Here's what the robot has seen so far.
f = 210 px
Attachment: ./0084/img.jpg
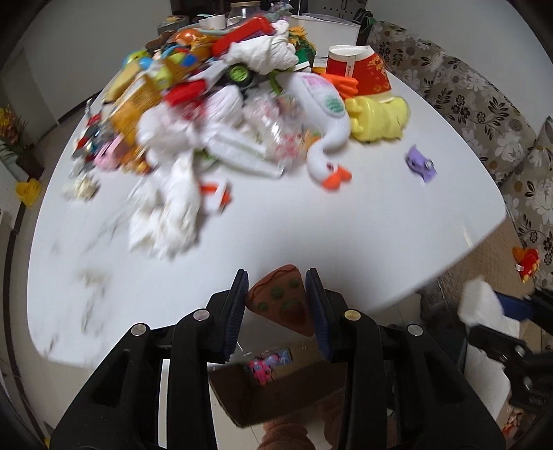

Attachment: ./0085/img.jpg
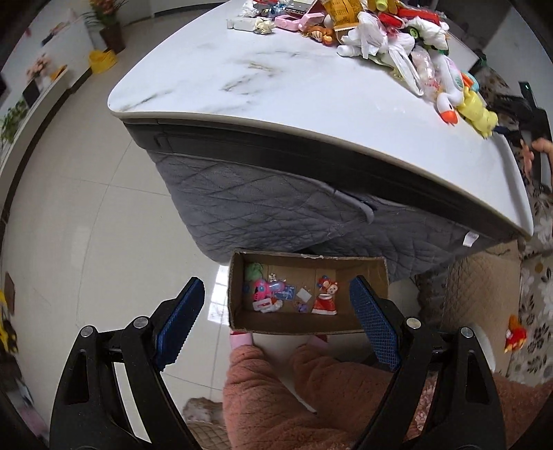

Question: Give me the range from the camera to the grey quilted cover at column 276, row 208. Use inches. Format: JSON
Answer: {"value_in": 13.7}

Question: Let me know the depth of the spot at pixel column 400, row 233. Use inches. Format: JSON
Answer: {"value_in": 13.9}

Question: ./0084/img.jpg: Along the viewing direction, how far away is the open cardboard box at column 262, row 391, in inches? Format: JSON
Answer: {"value_in": 22.8}

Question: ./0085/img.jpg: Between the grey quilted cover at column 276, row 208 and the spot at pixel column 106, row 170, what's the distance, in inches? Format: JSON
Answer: {"value_in": 45.4}

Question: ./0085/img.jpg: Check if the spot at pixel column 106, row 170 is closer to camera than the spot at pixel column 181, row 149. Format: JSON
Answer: {"value": false}

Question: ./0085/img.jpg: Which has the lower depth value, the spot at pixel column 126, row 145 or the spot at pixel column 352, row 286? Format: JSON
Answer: {"value": "spot at pixel column 352, row 286"}

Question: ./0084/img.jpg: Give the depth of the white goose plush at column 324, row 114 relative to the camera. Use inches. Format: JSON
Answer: {"value_in": 7.3}

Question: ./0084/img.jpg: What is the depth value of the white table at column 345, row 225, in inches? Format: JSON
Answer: {"value_in": 7.1}

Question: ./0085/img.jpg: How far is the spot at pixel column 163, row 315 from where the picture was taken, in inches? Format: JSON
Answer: {"value_in": 2.8}

